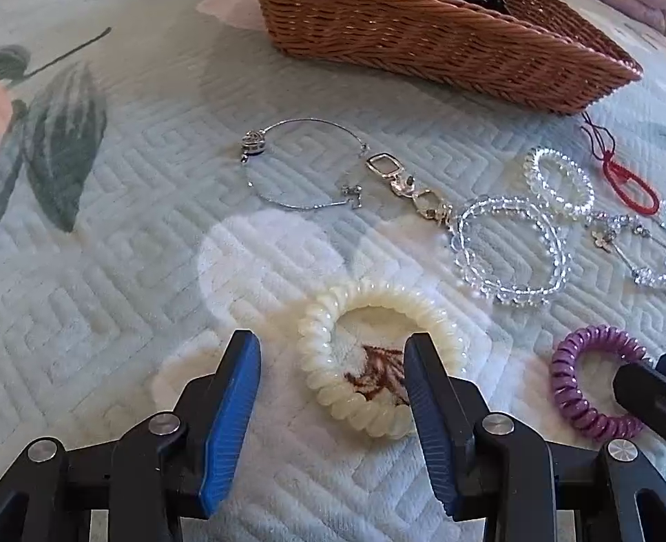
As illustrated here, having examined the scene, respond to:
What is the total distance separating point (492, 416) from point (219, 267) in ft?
0.333

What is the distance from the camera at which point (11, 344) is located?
0.111m

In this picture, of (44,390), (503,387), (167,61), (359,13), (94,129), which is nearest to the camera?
(44,390)

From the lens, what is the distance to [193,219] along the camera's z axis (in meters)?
0.155

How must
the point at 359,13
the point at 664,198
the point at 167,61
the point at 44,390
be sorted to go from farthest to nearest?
the point at 664,198 > the point at 167,61 > the point at 359,13 > the point at 44,390

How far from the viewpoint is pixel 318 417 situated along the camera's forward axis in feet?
0.395

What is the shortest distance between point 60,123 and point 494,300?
0.219 metres

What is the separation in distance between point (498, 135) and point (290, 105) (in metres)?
0.123

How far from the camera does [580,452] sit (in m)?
0.071

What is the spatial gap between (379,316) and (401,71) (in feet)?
0.574

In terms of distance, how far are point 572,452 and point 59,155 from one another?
0.706ft

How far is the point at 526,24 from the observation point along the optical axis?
198 millimetres

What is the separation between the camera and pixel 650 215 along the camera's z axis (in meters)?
0.222

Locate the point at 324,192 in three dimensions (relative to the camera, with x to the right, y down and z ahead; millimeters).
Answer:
(-3, -33, 177)

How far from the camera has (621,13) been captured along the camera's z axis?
977 millimetres

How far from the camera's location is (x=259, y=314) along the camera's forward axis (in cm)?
13.7

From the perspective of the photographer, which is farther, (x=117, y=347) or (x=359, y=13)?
(x=359, y=13)

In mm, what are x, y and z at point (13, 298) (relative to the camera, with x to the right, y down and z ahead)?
(-113, 13, 120)

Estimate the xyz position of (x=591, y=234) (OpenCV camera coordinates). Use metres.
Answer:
(0.137, -0.016, 0.195)

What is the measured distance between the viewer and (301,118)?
0.671 ft

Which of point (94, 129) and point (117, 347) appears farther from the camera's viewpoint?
point (94, 129)

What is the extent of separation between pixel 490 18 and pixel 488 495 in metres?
0.222

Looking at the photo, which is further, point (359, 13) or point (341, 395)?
point (359, 13)
